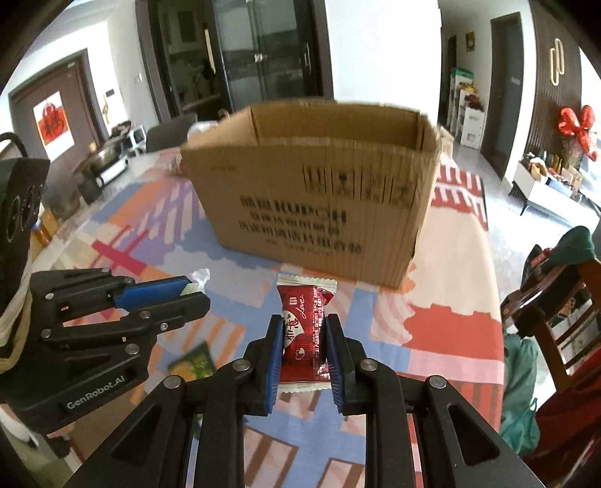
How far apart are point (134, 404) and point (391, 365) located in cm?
26.2

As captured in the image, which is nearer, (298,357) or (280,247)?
(298,357)

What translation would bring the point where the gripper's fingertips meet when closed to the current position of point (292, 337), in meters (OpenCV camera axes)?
(-0.007, 0.001, -0.023)

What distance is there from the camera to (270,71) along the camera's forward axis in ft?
3.744

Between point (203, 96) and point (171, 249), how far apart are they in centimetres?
317.6

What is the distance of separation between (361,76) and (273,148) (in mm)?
1245

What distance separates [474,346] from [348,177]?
19.9 centimetres

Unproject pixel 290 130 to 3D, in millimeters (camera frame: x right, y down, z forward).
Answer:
(-19, -174, 282)

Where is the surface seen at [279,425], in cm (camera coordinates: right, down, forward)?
(-2.0, 13.6, 15.2)

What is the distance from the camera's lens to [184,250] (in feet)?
1.013

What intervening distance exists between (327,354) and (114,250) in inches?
17.77

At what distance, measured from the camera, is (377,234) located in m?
0.181

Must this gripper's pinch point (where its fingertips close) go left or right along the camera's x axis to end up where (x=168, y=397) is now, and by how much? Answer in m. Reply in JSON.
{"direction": "left", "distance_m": 0.045}

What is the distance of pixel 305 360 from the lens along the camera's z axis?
0.101 meters

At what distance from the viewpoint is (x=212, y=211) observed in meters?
0.246

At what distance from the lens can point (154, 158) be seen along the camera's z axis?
731 mm

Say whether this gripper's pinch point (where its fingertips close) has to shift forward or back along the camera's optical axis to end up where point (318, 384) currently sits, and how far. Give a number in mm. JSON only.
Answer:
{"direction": "back", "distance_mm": 26}

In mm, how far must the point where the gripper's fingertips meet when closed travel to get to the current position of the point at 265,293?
125

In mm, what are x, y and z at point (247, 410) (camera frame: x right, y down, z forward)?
(-19, 51, 64)

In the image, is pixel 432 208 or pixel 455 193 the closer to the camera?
pixel 432 208

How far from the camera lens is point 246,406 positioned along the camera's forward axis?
0.208 feet

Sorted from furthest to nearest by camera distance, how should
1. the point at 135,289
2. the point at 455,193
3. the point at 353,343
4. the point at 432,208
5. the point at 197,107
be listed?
the point at 197,107 → the point at 455,193 → the point at 432,208 → the point at 135,289 → the point at 353,343

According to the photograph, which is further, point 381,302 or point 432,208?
point 432,208

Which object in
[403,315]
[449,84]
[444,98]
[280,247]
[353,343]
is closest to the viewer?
[353,343]

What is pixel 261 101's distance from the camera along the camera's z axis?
1338mm

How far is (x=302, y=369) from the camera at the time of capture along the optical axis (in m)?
0.100

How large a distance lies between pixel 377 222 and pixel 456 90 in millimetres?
4047
